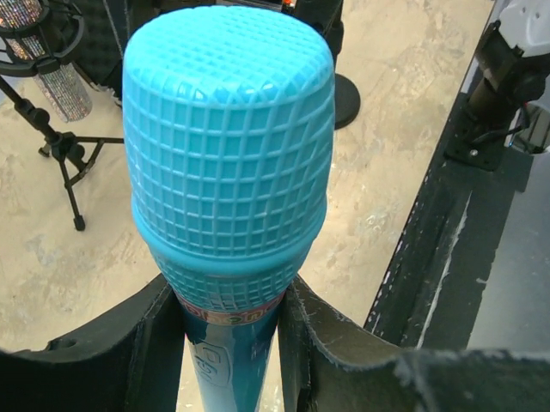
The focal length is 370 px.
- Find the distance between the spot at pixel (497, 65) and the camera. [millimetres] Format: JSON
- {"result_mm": 452}
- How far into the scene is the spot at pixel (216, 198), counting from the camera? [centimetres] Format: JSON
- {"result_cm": 6.5}
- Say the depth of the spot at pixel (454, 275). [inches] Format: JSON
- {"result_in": 18.5}
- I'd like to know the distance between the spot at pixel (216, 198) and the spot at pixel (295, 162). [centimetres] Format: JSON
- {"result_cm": 1.5}
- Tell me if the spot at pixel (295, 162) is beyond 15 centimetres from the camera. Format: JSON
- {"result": false}
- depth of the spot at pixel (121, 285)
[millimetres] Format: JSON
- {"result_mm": 480}
